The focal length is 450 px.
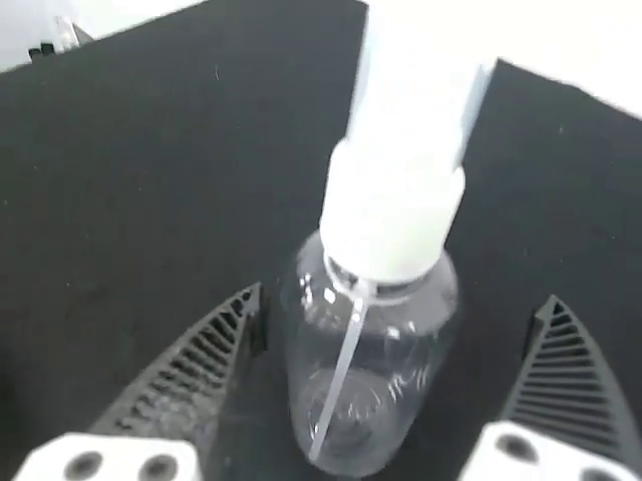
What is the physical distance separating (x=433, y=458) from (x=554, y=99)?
9.40 inches

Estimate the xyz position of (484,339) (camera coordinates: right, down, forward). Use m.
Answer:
(0.067, 0.042, 0.182)

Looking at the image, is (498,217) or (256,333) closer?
(256,333)

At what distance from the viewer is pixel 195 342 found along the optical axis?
106mm

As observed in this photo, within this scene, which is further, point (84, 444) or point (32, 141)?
point (32, 141)

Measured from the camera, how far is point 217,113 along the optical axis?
0.29m

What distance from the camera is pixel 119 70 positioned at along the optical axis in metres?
0.32

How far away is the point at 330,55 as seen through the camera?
0.33 m

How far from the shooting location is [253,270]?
0.21 metres

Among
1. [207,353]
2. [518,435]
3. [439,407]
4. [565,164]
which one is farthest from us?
[565,164]

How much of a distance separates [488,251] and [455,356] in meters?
0.06

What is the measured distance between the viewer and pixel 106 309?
199 millimetres

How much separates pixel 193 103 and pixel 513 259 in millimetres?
212

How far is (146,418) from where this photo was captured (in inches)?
3.32

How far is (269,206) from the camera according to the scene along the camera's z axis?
235 millimetres

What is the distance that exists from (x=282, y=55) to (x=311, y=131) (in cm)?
9.1

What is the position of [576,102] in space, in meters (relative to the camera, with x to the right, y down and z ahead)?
(0.164, -0.082, 0.288)

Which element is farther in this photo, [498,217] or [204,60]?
[204,60]

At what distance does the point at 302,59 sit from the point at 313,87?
36 mm

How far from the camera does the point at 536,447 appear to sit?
0.07m

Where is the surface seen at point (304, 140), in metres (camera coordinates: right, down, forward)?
(-0.006, -0.055, 0.268)

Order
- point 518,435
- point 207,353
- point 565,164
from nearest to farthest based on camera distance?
point 518,435
point 207,353
point 565,164

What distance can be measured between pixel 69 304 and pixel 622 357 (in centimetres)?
23.0
